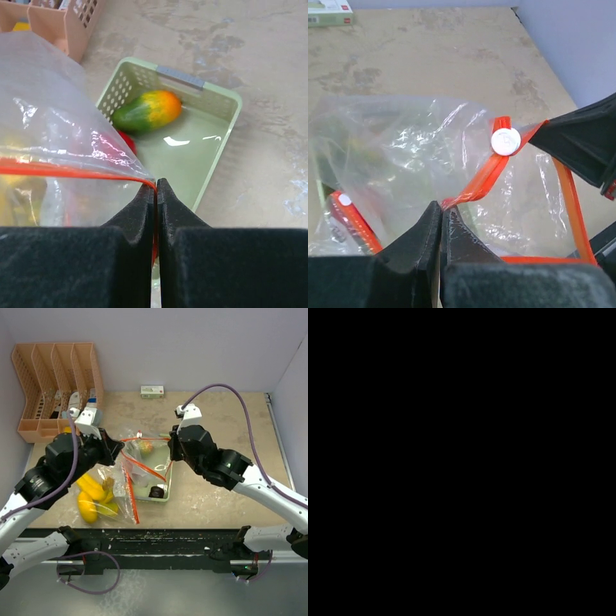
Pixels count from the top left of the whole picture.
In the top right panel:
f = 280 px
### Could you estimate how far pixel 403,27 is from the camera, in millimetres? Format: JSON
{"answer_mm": 672}

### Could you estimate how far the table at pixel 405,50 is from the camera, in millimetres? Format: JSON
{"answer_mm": 642}

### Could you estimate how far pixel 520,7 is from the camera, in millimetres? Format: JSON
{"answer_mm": 918}

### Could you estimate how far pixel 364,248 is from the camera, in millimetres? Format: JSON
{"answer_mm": 323}

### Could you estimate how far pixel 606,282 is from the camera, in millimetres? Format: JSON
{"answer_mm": 31}

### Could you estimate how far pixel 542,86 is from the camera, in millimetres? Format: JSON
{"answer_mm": 775}

